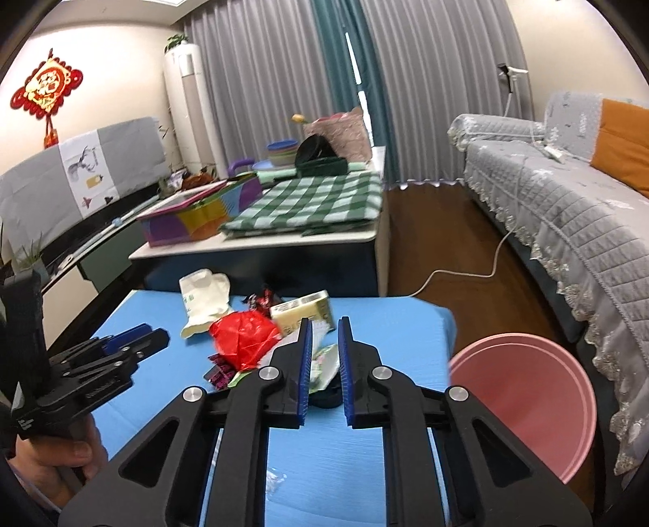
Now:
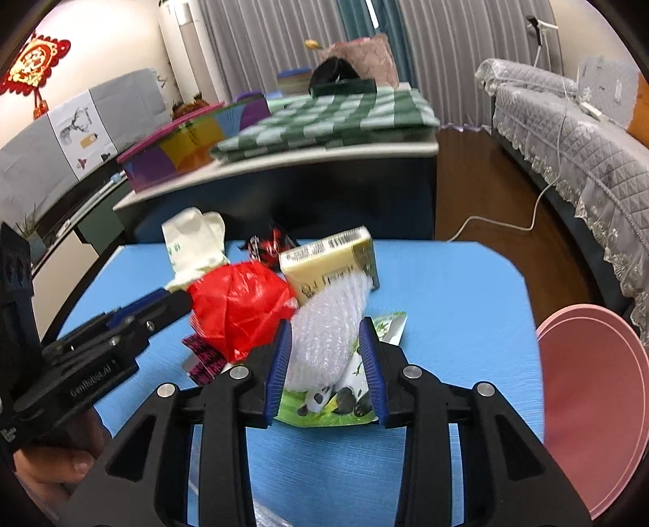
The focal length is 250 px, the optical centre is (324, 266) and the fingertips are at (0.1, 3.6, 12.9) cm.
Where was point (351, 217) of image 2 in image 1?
[321, 281]
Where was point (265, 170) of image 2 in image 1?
[259, 248]
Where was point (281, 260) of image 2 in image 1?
[271, 311]
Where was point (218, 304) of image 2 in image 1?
[232, 335]
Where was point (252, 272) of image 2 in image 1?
[253, 317]
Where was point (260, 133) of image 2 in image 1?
[256, 219]
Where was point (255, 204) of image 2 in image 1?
[251, 268]
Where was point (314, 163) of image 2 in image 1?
[293, 245]
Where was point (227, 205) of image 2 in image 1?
[230, 268]
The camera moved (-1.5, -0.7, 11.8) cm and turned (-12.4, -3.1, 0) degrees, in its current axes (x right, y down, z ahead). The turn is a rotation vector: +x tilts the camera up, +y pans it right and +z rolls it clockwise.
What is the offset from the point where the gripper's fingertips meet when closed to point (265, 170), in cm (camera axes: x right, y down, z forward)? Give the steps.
Same point in image 1: (259, 248)
Lens distortion: too large to triangulate
Depth by eye ~ 24.1 cm
Right of the camera ~ -6.1 cm
Down from the camera ~ -10.0 cm
From the fingertips = (right, down, depth) - fingertips = (-6.1, -10.0, 24.1) - (0.1, 3.6, 12.9) = (-6.2, -13.6, 11.2) cm
Is that point where the fingertips would close? no
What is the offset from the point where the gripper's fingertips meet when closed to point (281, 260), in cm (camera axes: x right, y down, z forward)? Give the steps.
Same point in image 1: (271, 311)
Lens distortion: small
With the camera's turn undone = (271, 311) rotated by (12.4, 3.1, 0) degrees = (286, 256)
Parallax in x = 286 - 281 = 5 px, too small to triangulate
Depth by eye ~ 19.4 cm
Right of the camera = (x - centre x) * depth / focal length = (281 - 324) * 19.4 / 250 = -3.3 cm
Down from the camera = (y - centre y) * depth / focal length = (260 - 266) * 19.4 / 250 = -0.5 cm
From the fingertips = (right, down, depth) - fingertips = (-3.3, -0.5, 19.4) - (0.1, 3.6, 12.9) = (-3.4, -4.1, 6.5) cm
Is that point where the fingertips would close? no
